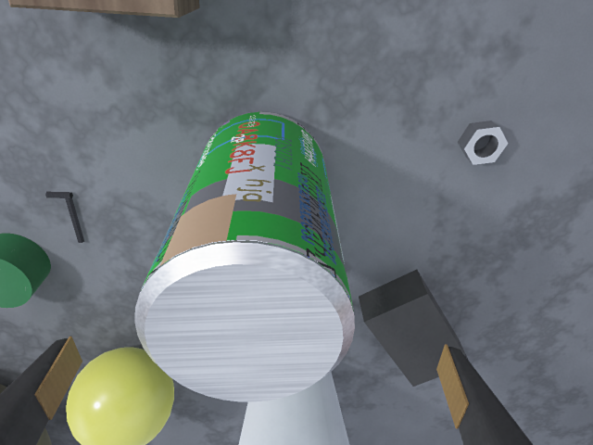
* **L/R of the spot at pixel [517, 221] w.r.t. gripper:** Right.
* **nearer jaws the cup vs the cylinder at [20, 269]:** The cup.
* **the ball forward offset from fingertips along the tool axis:** 0.064 m.
